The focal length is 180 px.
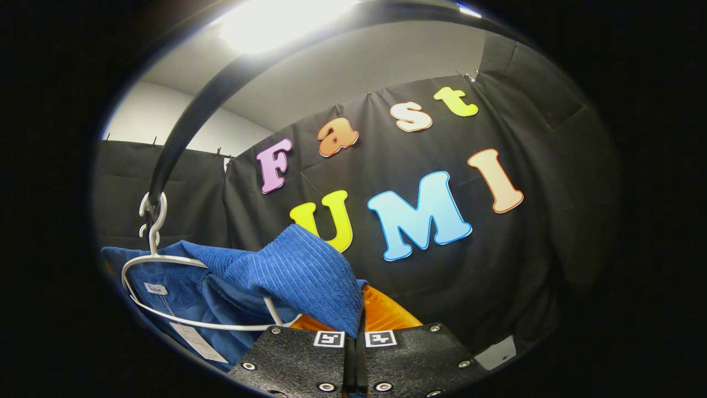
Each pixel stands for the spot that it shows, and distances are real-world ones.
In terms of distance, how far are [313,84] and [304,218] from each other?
2.020 metres

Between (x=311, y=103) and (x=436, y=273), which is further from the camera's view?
(x=311, y=103)

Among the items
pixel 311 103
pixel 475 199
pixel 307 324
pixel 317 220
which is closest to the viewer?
pixel 307 324

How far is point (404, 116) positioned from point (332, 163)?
1.376 ft

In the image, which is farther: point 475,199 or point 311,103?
point 311,103

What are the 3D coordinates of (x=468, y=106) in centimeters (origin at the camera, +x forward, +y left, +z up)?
(59.1, -54.7, 52.6)

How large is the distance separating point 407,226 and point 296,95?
233.4cm

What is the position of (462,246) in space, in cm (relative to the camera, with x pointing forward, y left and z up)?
(52.4, -38.1, -17.2)

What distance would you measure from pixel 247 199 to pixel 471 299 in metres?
1.205

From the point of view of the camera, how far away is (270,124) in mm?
2355

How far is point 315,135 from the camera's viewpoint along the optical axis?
2.755ft

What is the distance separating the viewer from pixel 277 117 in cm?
222.1

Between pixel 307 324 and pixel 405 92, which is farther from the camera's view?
pixel 405 92

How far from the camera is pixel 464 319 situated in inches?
17.57

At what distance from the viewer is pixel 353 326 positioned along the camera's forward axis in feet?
0.273

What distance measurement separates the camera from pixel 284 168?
843 millimetres

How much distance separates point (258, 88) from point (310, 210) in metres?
2.136

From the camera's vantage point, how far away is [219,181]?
0.966 m

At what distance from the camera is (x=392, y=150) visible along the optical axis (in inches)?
26.96

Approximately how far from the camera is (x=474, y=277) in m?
0.481

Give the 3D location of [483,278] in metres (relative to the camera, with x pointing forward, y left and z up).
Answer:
(0.466, -0.473, -0.313)

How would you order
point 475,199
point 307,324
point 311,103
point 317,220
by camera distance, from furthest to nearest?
1. point 311,103
2. point 317,220
3. point 475,199
4. point 307,324

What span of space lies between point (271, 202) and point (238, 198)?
0.255m
